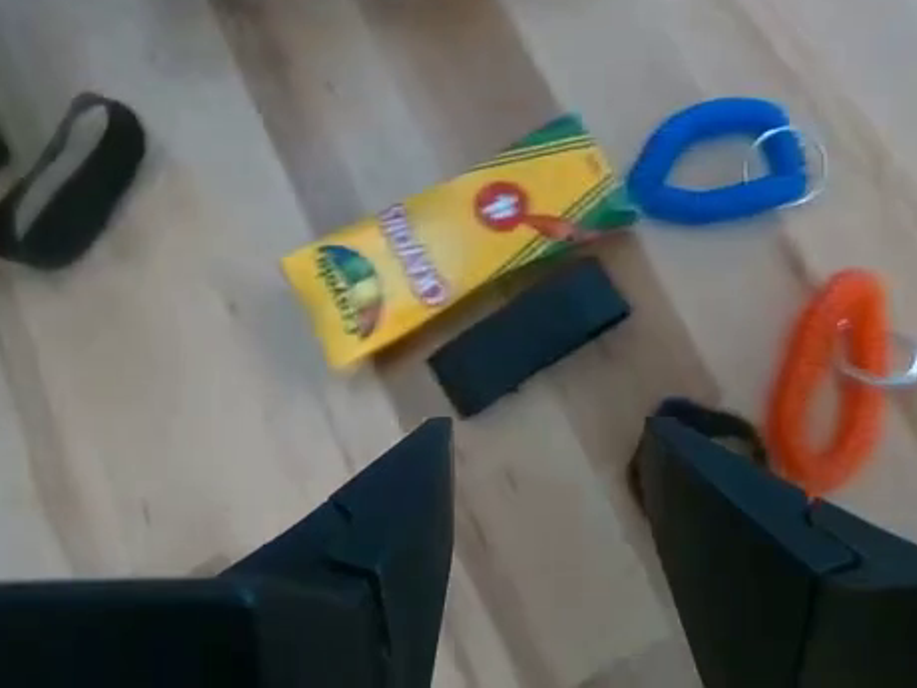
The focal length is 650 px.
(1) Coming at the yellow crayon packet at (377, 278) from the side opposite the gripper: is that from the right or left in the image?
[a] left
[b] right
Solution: a
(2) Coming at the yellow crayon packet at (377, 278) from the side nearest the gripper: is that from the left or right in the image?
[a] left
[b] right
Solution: b
